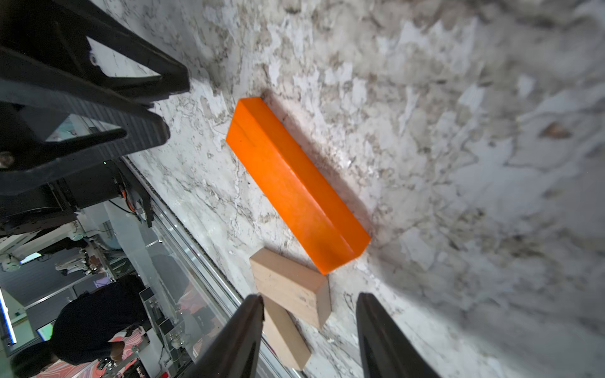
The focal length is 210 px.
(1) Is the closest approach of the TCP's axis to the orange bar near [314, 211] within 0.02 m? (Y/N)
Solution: N
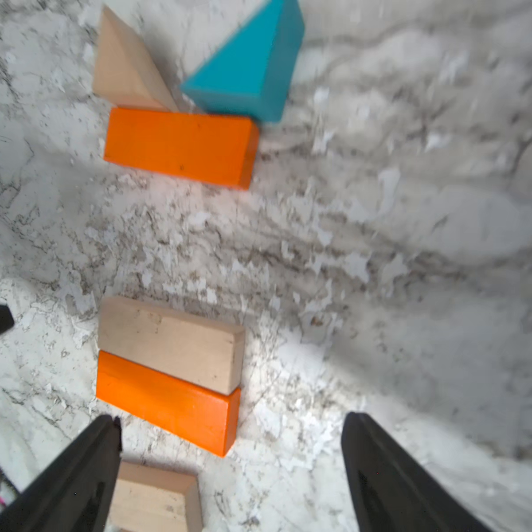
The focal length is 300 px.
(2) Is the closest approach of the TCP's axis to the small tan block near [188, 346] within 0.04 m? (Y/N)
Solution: Y
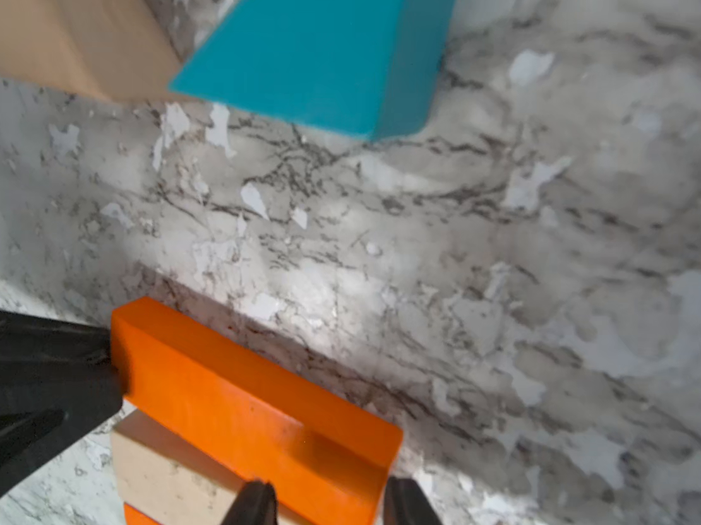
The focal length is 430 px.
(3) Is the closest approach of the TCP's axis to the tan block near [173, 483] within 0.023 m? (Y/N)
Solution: N
